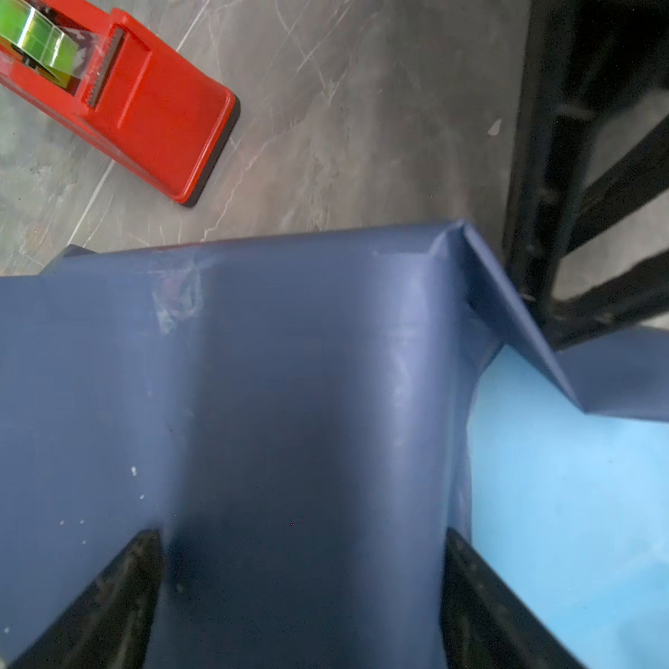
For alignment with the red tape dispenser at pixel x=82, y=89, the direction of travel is left.
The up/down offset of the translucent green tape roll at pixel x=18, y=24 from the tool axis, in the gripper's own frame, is 13.6 centimetres up.
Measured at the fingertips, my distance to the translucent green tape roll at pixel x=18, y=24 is 26.1 centimetres.
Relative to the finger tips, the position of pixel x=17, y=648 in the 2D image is lower.
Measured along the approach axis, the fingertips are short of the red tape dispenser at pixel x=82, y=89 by 12.8 centimetres.
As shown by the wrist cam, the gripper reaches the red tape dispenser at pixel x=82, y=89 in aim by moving up.
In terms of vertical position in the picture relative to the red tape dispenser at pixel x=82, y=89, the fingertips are further down.
